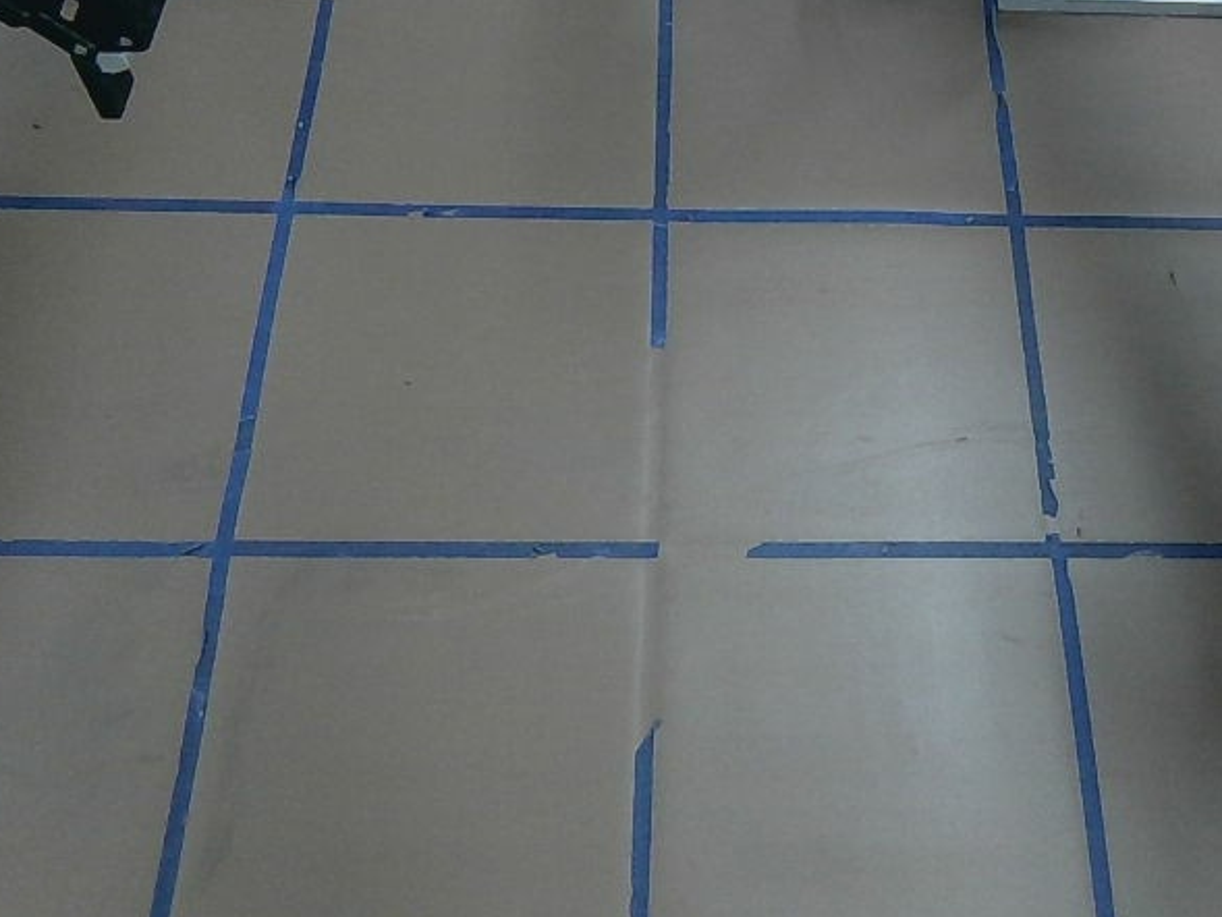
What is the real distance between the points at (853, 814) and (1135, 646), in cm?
19.2
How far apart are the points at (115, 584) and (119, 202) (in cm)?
26.6
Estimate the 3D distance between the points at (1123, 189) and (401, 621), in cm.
55.2
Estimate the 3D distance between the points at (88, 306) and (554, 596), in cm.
35.8
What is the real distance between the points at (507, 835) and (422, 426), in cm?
25.4
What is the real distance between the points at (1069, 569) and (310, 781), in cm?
44.5
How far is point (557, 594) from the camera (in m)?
0.84
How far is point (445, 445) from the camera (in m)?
0.88
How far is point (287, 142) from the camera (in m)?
0.99
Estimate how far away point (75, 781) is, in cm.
77.2
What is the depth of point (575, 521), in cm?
86.1
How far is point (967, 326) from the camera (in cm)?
94.1
